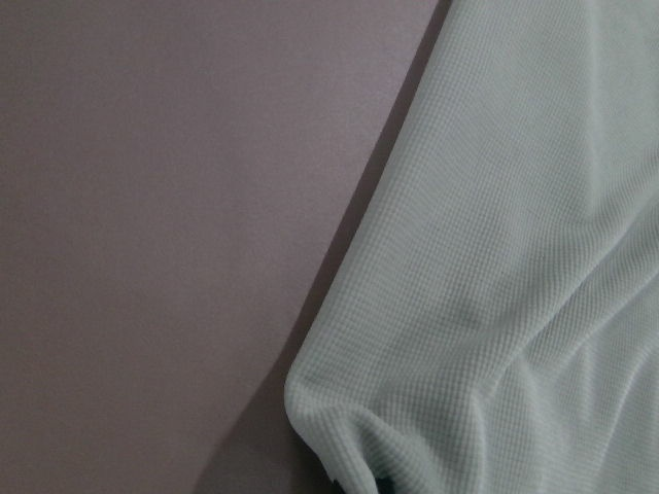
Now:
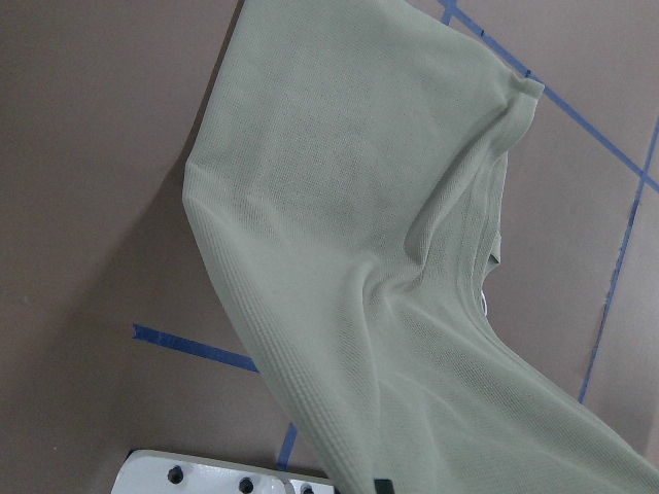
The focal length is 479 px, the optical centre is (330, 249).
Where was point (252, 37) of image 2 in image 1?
[483, 28]
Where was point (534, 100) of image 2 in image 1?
out of view
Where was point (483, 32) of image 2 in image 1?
out of view
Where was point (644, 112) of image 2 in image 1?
out of view
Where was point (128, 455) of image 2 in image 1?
out of view
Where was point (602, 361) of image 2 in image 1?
out of view
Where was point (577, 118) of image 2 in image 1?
out of view
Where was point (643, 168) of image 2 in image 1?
out of view
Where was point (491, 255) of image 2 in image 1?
out of view
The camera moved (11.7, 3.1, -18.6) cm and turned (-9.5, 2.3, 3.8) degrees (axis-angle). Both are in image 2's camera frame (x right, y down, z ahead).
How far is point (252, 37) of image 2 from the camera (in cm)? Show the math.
Same point in image 1: (483, 28)
Lens distortion: small
Corrected for the turn = (483, 28) rotated by (9.5, -2.3, -3.8) degrees = (457, -84)
Disparity in x = 457 − 252 = 205 px
Pixels from centre = 457 − 330 = 127 px
Depth = (focal length × move right − pixels from centre × move ahead) / disparity = (479 × 11.7 − 127 × (-18.6)) / 205 = (5604.3 − (-2362.2)) / 205 = 7966.5 / 205 = 38.9 cm
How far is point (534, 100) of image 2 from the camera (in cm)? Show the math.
Same point in image 1: out of view, so can't triangulate
Depth ≈ 53.9 cm
